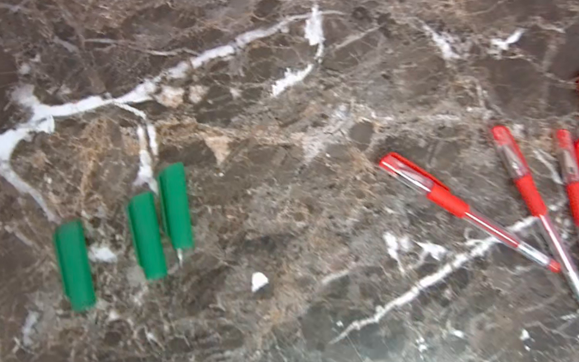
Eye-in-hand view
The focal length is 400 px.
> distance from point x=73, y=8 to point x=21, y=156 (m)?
0.075 meters
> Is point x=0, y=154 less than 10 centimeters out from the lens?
no
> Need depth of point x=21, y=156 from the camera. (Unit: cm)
22.2 centimeters
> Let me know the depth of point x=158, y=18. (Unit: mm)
234 millimeters
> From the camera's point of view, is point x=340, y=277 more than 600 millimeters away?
no
